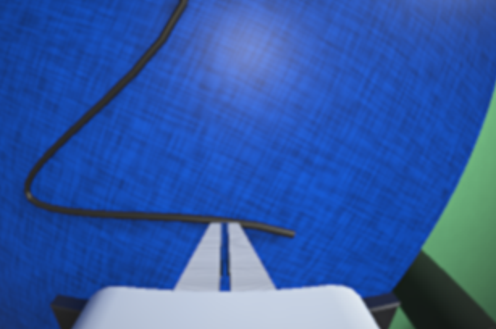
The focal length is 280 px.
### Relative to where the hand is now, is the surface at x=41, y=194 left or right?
left

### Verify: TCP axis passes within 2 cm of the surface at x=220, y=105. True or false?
False

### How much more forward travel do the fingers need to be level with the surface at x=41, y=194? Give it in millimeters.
29 mm.

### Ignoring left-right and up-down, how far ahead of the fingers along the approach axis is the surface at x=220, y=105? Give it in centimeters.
2.7 cm more.

